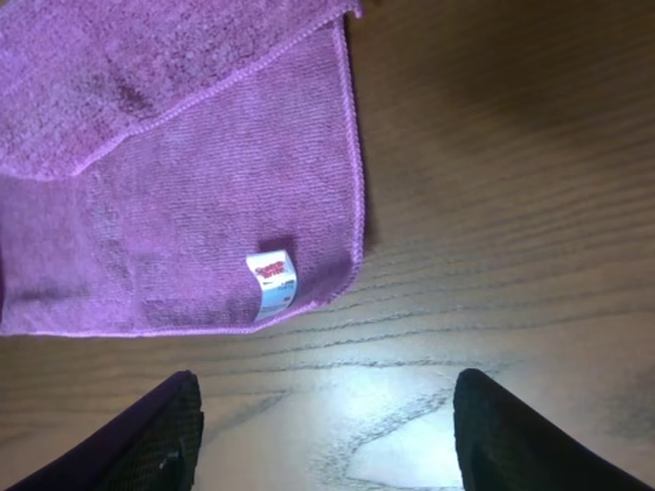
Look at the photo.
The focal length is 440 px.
From where the picture was taken, pixel [53, 360] is about 0.284 m away.
Pixel [4, 172] has a depth from the camera of 0.263 m.
From the lens, pixel [288, 57] is about 0.204 m away.
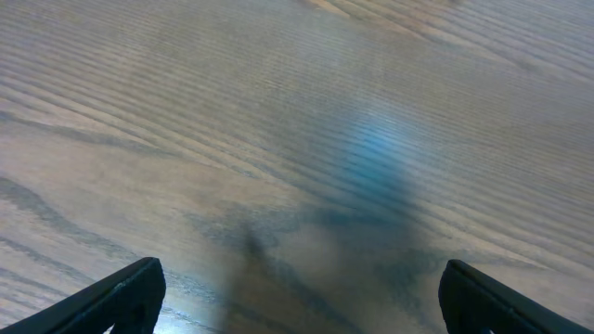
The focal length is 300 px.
From where the picture was taken, pixel [478, 52] is about 0.274 m away.
Pixel [110, 48] has a depth from the camera of 0.237 m.
From the lens, pixel [366, 271] is about 0.184 m away.
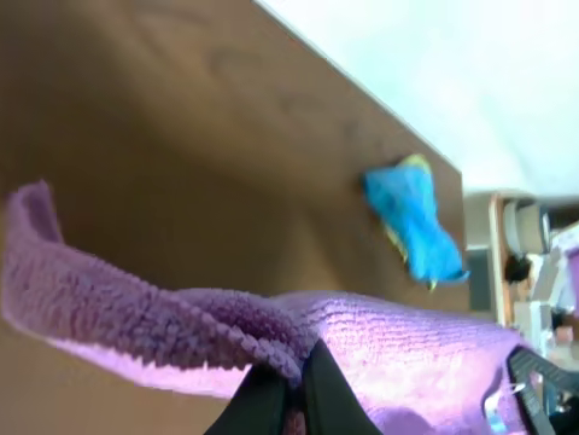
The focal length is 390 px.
From where the picture was taken, pixel [537, 405] is about 0.245 m away.
Pixel [326, 363] has a depth from the camera of 0.077 m.
From the lens, pixel [58, 212] is about 0.259 m away.
